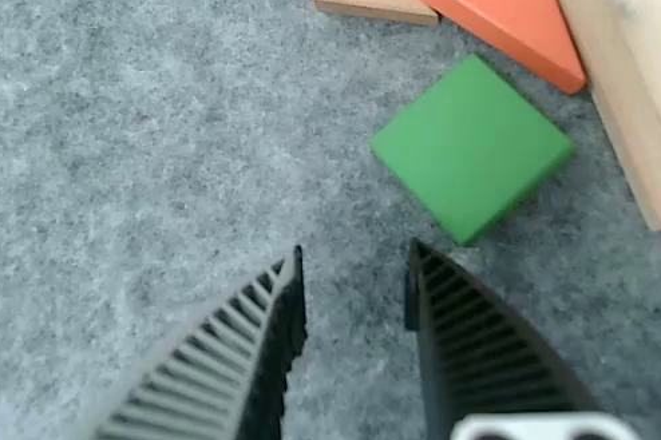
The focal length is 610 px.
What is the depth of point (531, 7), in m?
0.14
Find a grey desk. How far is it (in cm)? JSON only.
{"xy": [101, 114], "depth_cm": 16.6}
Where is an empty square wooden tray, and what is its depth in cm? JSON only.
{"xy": [608, 102], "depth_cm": 14.0}
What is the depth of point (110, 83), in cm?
16.8
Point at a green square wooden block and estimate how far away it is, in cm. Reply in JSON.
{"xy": [473, 147], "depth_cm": 13.6}
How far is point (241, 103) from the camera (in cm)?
16.1
